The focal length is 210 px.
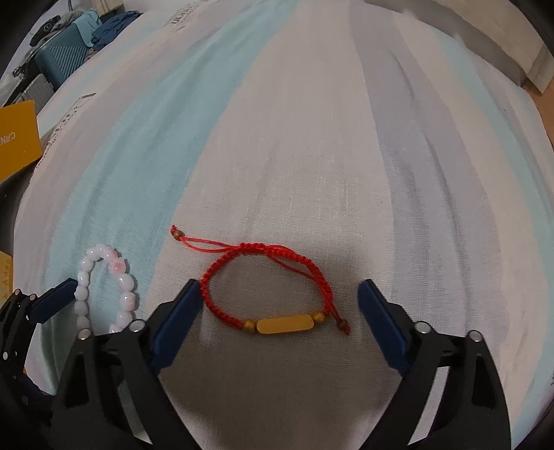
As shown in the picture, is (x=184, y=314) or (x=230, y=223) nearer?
(x=184, y=314)

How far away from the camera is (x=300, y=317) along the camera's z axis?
0.323 feet

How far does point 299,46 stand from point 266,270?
0.325 meters

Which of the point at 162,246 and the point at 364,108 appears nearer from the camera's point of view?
the point at 162,246

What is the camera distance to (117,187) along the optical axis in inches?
5.23

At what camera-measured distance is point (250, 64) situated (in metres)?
0.208

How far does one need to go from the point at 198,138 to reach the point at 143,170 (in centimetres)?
5.2

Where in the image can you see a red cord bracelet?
(311,270)

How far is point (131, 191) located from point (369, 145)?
192 millimetres

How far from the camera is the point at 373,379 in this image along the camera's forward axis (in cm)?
8.8

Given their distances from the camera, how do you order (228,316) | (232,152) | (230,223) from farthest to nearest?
(232,152) → (230,223) → (228,316)

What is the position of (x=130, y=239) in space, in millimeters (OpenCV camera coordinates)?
(-102, 9, 116)

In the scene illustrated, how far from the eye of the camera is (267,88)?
0.603ft

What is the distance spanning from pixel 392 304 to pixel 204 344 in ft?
0.315

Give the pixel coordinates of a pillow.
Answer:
(485, 27)

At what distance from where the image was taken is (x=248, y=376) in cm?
8.9

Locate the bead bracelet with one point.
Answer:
[121, 266]

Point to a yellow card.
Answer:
(17, 138)

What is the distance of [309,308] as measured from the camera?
0.343 feet

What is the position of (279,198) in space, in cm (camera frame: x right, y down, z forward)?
(-0.2, -1.7, 13.2)

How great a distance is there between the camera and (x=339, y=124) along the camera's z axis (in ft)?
0.538

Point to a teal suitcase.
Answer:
(62,62)
